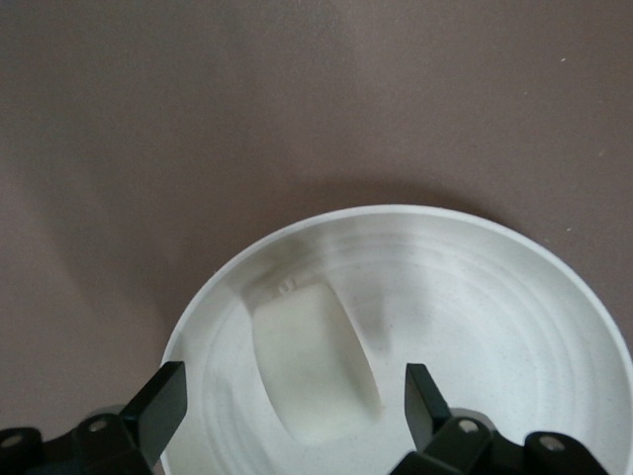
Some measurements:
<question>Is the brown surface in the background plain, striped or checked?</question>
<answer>Plain</answer>
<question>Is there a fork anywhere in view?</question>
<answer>No, there isn't one.</answer>
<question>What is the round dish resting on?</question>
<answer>A brown surface</answer>
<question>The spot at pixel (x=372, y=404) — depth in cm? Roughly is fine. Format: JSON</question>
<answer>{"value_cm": 16}</answer>
